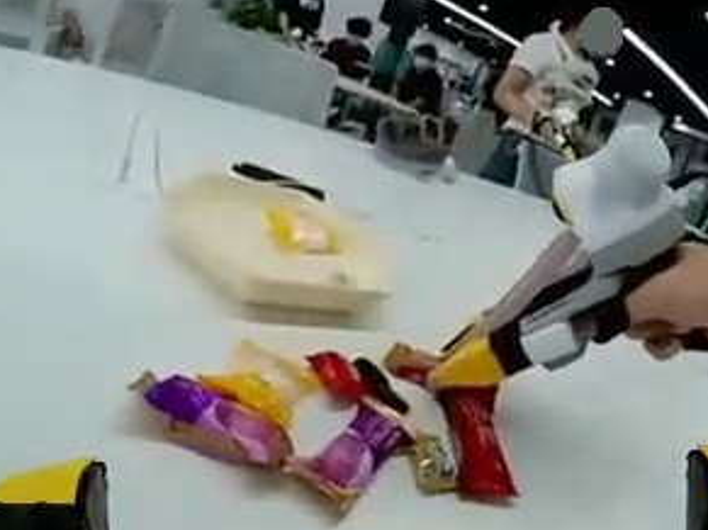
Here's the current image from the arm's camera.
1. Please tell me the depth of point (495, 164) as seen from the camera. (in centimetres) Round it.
165
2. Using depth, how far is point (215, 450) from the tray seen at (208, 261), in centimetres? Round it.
17
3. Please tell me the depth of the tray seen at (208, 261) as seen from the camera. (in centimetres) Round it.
37
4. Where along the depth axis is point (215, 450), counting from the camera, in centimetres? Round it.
23
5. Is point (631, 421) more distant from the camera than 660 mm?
No
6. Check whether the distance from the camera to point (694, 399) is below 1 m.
Yes
